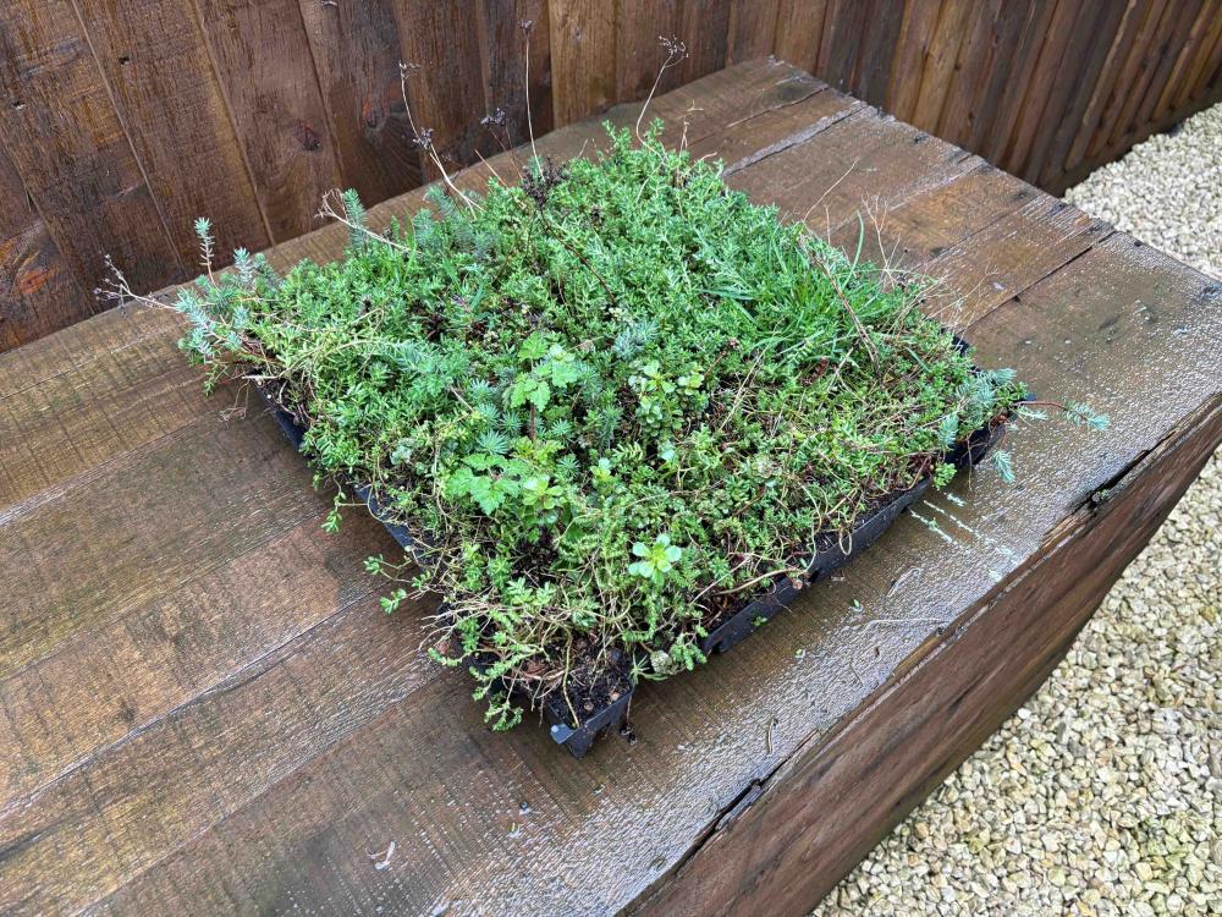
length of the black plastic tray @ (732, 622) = 49.0 centimetres.
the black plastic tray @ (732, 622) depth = 98.0 centimetres.
